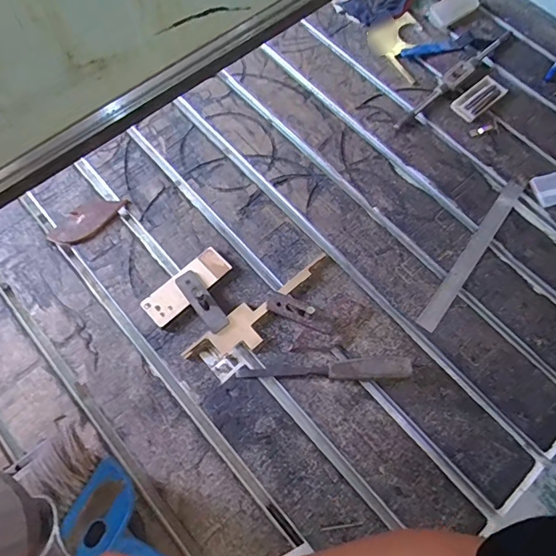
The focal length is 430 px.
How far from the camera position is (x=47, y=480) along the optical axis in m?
0.411

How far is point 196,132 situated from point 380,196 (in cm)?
32.7

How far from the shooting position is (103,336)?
60.7 cm

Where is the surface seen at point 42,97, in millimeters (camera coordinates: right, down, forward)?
(-160, -123, 294)

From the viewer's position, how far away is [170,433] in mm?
559

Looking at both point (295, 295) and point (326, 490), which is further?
point (295, 295)

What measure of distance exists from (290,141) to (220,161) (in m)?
0.126

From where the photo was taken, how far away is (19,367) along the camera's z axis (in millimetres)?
587

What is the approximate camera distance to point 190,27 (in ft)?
1.107

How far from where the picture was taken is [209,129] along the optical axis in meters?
0.739

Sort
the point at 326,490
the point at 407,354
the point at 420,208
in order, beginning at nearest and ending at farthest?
1. the point at 326,490
2. the point at 407,354
3. the point at 420,208

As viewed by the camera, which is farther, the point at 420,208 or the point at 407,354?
the point at 420,208

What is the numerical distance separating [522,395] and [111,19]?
0.631 m

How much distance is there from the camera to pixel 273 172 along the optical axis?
2.325 feet

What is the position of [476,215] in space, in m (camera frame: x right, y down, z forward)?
(0.317, -0.100, 0.689)

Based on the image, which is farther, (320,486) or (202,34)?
(320,486)

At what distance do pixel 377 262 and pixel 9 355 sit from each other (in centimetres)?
53.9

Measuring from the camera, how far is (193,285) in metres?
0.614

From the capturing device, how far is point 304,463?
55.0 centimetres

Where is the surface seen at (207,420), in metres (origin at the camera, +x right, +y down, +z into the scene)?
(-0.093, 0.188, 0.572)

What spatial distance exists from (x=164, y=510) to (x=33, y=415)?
8.25 inches

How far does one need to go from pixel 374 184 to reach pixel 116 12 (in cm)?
49.4

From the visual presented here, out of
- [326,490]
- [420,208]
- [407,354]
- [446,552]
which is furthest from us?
[420,208]
